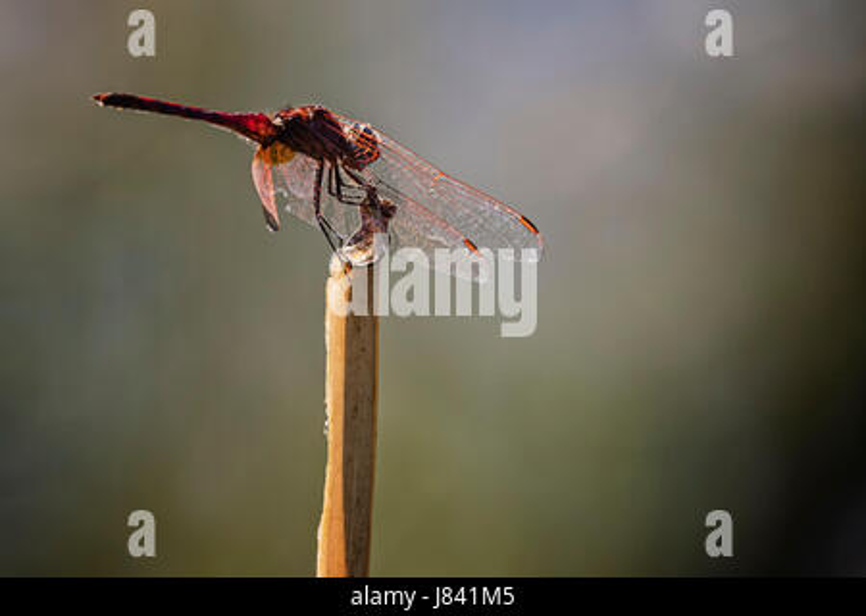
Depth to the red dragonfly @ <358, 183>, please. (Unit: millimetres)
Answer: 129 millimetres
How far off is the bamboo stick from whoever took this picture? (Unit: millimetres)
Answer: 105 millimetres
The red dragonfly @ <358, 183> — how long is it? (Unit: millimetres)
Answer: 64 millimetres
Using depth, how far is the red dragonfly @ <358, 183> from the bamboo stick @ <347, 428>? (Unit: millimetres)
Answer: 38 millimetres
